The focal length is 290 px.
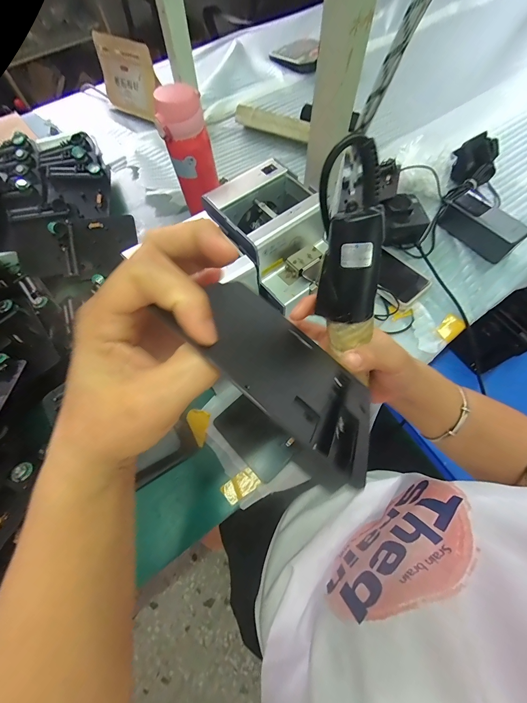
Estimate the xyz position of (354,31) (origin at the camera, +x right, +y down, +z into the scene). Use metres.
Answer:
(0.098, -0.342, 0.311)

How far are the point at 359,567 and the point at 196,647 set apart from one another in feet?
3.241

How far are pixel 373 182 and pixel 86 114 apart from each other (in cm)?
91.1

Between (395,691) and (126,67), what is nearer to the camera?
(395,691)

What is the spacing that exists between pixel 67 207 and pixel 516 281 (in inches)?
31.41

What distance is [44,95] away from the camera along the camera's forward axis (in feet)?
4.864

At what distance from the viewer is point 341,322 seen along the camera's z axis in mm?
233

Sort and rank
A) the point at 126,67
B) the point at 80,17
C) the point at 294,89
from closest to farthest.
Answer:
1. the point at 126,67
2. the point at 294,89
3. the point at 80,17

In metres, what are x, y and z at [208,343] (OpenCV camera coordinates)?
(-0.025, -0.004, 0.133)

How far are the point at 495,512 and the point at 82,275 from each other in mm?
633

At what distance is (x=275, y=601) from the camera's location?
1.258 feet

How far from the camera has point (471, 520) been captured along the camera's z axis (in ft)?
0.700

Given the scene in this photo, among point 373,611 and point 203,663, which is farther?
point 203,663

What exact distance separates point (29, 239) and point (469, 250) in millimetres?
781

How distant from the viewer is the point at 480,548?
197 mm

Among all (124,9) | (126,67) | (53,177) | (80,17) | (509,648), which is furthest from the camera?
(124,9)

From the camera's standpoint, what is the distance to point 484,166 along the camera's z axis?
1.823 ft

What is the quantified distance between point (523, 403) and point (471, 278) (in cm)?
44.8

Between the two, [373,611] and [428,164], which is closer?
[373,611]

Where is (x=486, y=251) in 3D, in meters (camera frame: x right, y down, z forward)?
(0.384, -0.172, 0.499)

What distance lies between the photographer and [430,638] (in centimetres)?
16.4

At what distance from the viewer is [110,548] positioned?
0.174m

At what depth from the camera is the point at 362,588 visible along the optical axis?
212 millimetres
